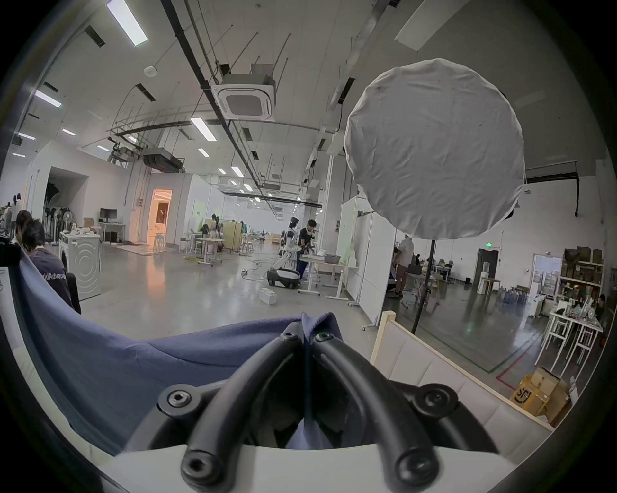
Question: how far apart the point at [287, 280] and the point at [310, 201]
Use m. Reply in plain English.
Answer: Approximately 4.23 metres.

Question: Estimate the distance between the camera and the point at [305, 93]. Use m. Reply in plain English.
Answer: I'd say 3.84 metres.

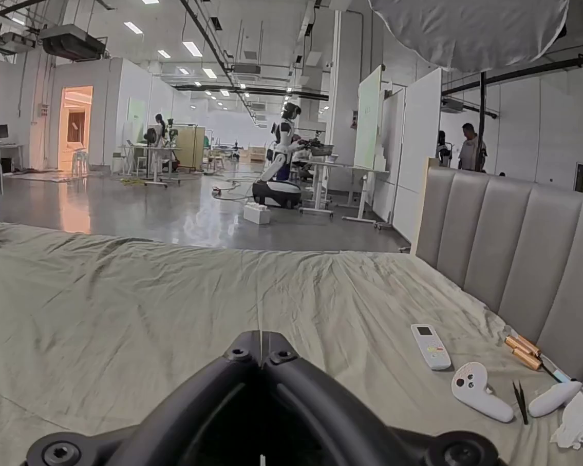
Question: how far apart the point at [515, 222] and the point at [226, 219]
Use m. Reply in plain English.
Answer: Approximately 3.09 metres.

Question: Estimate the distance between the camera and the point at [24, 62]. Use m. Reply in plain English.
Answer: I'd say 4.23 metres.

